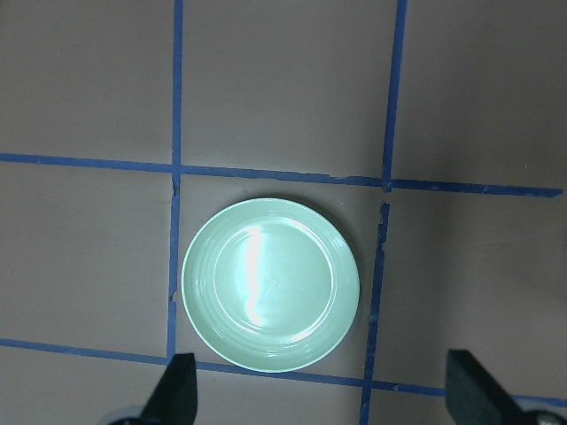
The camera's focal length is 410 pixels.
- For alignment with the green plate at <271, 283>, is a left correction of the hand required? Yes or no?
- yes
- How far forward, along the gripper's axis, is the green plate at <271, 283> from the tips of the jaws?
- It's 31.7 cm.
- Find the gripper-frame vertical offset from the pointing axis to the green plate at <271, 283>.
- The gripper should go 5.9 cm down.
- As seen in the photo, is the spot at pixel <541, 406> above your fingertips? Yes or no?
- No.
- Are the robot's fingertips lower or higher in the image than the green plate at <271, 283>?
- The robot's fingertips are lower in the image.
